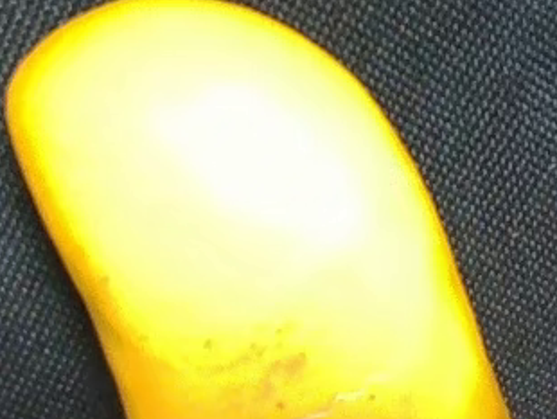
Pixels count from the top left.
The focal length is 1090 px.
**Is the distance from the camera to the surface at (40,374) greater than the distance to the surface at (468,326)? (Y/N)**
Y

**What is the depth value of the surface at (187,340)? Reply in plain English.**
The estimated depth of the surface at (187,340) from the camera is 15.9cm.

**Tell me the distance from the camera to the surface at (106,304). Reply in plain English.**
The distance between the lens and the surface at (106,304) is 16.2cm.

**Which of these two is further from the camera: the surface at (275,36), the surface at (548,162)? Reply in plain English.**
Looking at the surface at (275,36) and the surface at (548,162), the one further back is the surface at (548,162).

